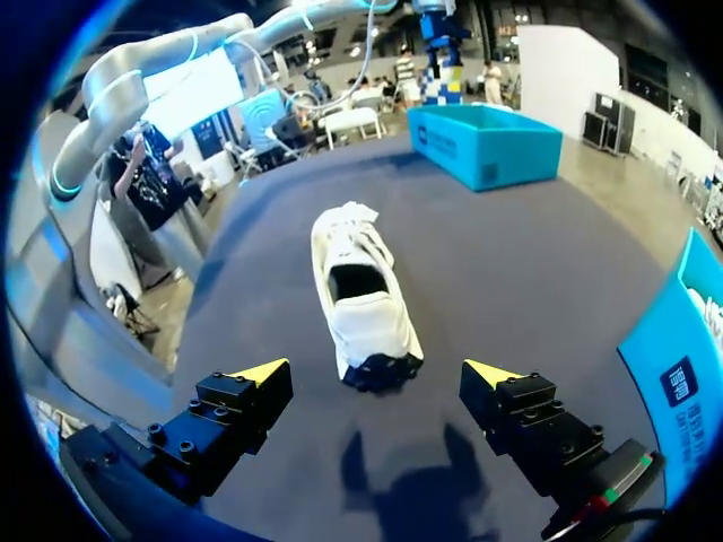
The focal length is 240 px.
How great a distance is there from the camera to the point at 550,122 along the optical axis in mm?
3313

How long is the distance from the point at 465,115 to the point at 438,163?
1.038 ft

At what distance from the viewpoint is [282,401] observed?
103 mm

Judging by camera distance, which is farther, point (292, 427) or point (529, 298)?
point (529, 298)

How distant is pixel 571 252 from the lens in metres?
0.304

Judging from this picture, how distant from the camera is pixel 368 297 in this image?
0.536ft

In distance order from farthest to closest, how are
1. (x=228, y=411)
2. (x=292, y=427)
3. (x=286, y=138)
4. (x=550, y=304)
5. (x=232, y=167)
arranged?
(x=232, y=167) > (x=286, y=138) > (x=550, y=304) > (x=292, y=427) > (x=228, y=411)

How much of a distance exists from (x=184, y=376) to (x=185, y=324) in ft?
0.384

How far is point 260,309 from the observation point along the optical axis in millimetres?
334

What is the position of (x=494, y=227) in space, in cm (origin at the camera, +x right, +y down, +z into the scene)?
(20.4, -8.8, 37.3)

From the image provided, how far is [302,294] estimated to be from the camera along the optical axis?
13.47 inches

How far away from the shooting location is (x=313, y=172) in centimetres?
69.2

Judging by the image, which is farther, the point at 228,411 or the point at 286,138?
the point at 286,138

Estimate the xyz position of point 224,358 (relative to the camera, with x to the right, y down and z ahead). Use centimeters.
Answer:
(-22.4, 11.8, 28.1)

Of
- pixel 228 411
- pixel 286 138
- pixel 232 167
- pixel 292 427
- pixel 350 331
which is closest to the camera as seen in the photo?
pixel 228 411

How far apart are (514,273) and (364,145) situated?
753 mm

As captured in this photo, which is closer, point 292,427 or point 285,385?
point 285,385

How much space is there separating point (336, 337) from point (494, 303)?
201 mm

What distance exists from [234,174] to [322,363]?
4731 mm

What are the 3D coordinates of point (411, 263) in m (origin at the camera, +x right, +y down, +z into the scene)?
(0.051, -0.021, 0.348)

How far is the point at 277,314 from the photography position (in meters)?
0.323

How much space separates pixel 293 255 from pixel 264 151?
2.999 m

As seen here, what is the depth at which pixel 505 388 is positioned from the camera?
7.1cm
